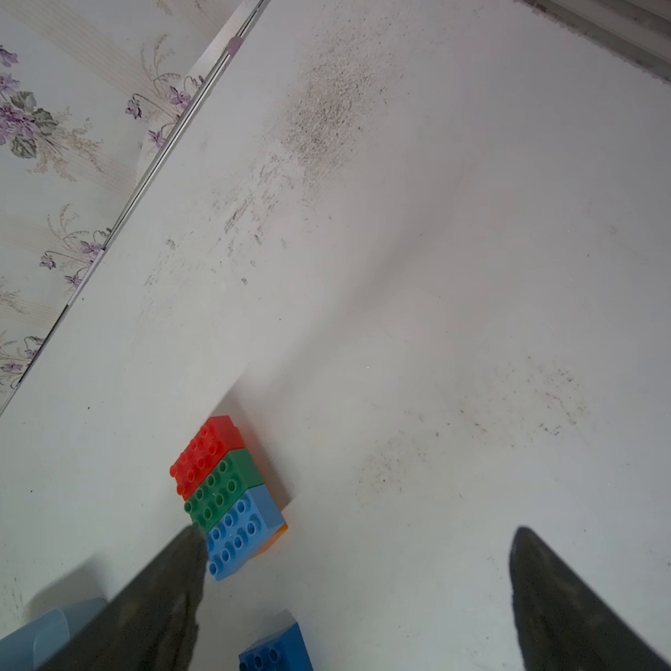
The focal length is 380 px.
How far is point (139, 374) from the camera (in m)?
0.43
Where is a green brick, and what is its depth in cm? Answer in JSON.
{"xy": [236, 473], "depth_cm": 28.4}
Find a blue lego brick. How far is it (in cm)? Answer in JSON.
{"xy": [251, 523], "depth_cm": 26.7}
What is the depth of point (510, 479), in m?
0.23
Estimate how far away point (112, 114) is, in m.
0.45
